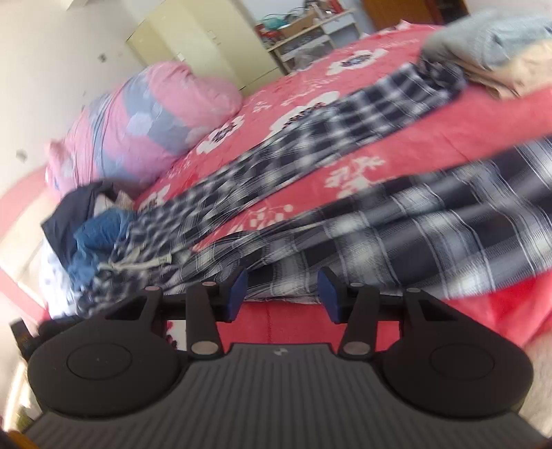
Prompt: What's the camera's distance to the point at <300, 109>?
a) 327 mm
b) 626 mm
Response: b)

Prompt: The point at <82, 235> from the point at <166, 84>, distance?
a) 371 mm
b) 710 mm
c) 194 mm
Response: b)

Prompt: Figure out whether the point at <166, 84> or the point at <104, 250> is nearer the camera.
a) the point at <166, 84>
b) the point at <104, 250>
Response: b)

Prompt: Is the point at <145, 62> nearer than 4000 mm to the camera or not?
a) Yes
b) No
Response: a)

